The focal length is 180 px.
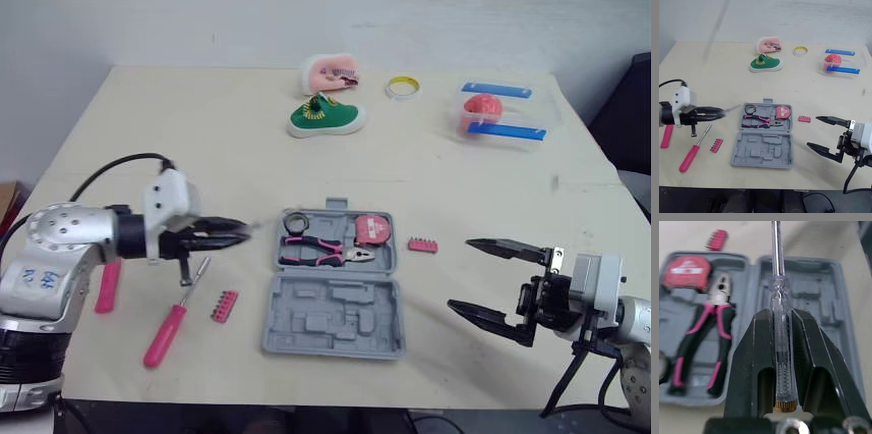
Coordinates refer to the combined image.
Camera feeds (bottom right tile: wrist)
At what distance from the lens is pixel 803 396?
6.6 centimetres

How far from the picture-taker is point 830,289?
0.235 m

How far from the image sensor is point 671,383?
0.176 meters

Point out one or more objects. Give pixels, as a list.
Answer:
- clear-handled screwdriver (779, 332)

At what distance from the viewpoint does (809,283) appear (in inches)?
9.52

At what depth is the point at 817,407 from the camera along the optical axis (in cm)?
6.4

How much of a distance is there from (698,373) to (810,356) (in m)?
0.160

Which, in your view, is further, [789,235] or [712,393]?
[789,235]

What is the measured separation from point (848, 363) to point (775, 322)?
126mm

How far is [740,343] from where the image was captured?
0.223 feet

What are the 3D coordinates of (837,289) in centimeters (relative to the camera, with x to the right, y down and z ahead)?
(9.7, -5.1, 22.9)

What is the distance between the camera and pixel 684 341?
0.190 meters

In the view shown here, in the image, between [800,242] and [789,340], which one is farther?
[800,242]

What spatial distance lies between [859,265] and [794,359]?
0.256 metres

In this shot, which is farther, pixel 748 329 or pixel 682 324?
pixel 682 324

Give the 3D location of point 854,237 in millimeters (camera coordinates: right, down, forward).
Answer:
(160, -163, 304)

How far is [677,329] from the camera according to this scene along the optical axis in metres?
0.223

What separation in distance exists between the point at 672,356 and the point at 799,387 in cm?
17.7
